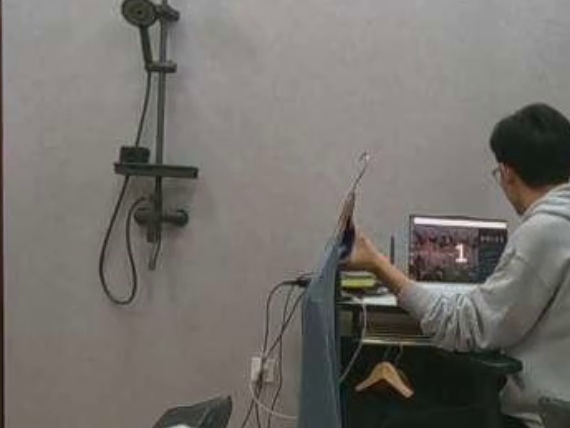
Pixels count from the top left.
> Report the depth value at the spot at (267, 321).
2.43 meters.
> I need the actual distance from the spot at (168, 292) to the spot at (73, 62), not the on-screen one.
0.90 meters.
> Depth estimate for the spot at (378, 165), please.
2.32 meters.
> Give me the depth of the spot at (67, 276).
2.49 meters.
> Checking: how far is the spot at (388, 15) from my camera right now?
2.37 meters.
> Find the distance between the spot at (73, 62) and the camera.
2.48 meters.
